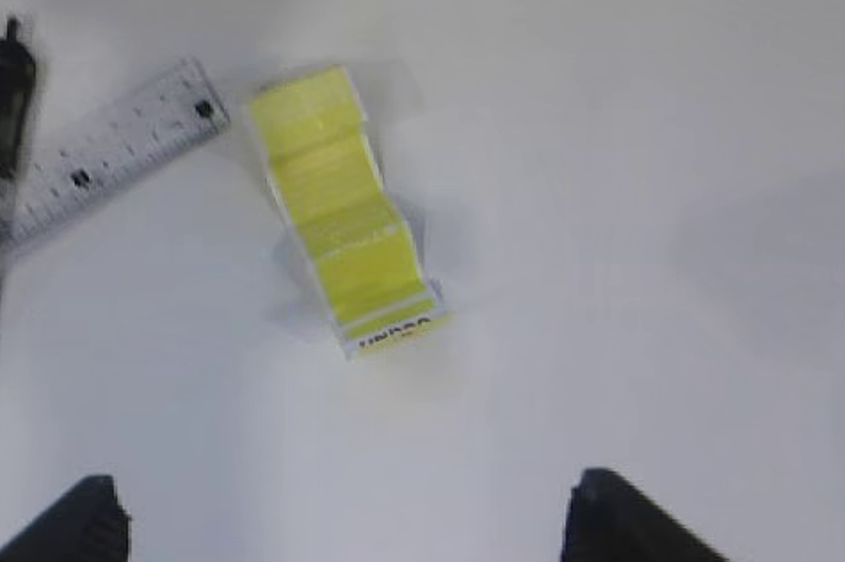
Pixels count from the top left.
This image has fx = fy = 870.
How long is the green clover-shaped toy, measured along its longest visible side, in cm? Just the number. no green clover-shaped toy visible
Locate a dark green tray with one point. no dark green tray visible
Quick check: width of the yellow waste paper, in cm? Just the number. 3.6
